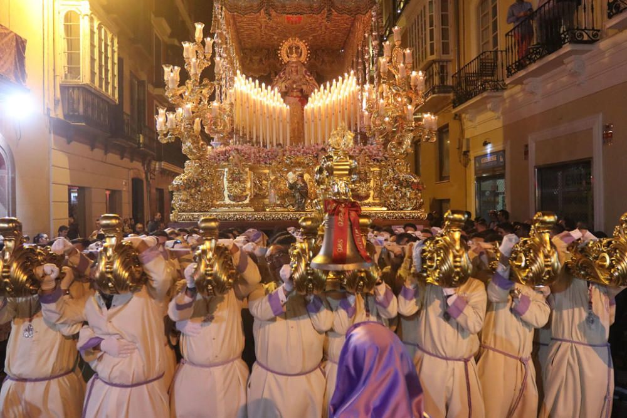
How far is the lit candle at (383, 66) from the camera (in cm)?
774.2
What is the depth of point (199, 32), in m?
7.488
